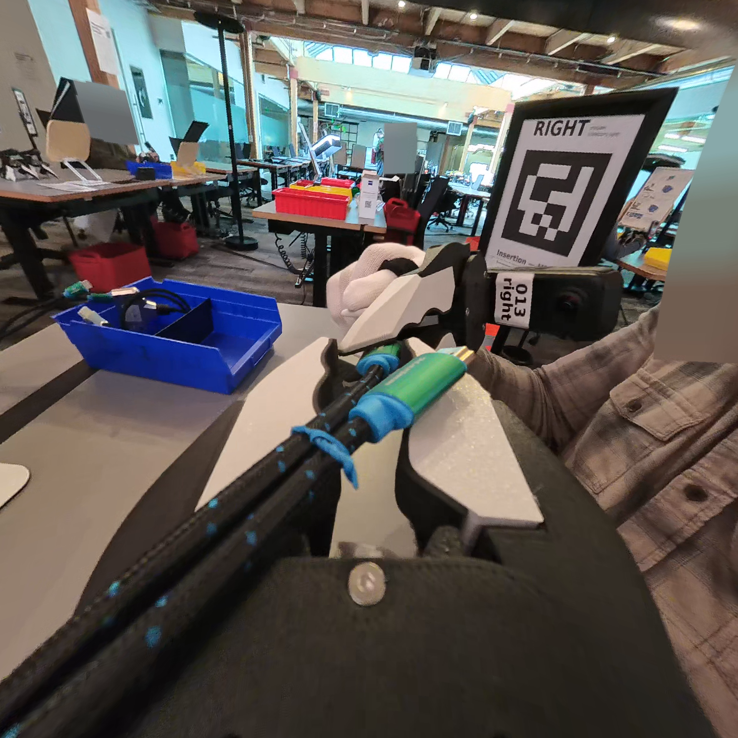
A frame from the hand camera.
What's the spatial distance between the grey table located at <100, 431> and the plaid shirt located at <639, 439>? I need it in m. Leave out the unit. 0.66
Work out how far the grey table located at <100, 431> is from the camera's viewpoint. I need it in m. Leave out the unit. 0.44
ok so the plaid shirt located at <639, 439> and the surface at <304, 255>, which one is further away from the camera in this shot surface at <304, 255>
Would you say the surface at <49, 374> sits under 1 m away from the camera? yep
